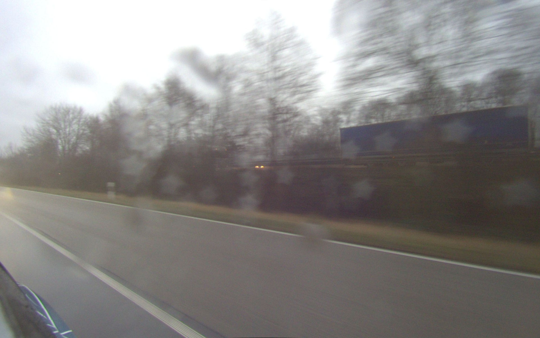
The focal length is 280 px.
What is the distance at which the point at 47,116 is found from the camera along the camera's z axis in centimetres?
4987

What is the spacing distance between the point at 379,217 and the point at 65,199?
1762 cm

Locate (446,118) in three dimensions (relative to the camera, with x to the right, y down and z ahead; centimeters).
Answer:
(583, -157, 905)

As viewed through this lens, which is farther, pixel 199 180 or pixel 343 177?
pixel 199 180

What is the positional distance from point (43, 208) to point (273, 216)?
1131 cm

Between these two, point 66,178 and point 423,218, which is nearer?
point 423,218

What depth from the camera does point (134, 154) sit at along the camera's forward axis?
2363 cm

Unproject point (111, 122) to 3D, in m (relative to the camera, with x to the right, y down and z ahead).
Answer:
(-14.01, -3.97, 25.50)

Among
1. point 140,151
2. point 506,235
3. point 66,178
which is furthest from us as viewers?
point 66,178

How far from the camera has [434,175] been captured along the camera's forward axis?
29.4 feet

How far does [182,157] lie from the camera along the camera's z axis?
1850 centimetres

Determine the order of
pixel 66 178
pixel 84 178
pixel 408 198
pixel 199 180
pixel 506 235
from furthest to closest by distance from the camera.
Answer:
1. pixel 66 178
2. pixel 84 178
3. pixel 199 180
4. pixel 408 198
5. pixel 506 235

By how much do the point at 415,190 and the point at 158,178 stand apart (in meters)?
15.5

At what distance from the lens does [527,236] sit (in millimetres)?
7329

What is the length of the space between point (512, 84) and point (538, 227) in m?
4.51

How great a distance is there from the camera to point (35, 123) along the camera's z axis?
1948 inches

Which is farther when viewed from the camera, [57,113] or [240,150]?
[57,113]

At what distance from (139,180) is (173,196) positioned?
194 inches

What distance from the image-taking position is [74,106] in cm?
5201

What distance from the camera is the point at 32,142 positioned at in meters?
47.1

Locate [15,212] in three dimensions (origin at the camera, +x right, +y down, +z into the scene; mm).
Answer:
(-10272, 1759, 11507)

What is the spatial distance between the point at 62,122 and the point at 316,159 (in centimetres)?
5907

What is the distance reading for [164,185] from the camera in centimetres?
1825
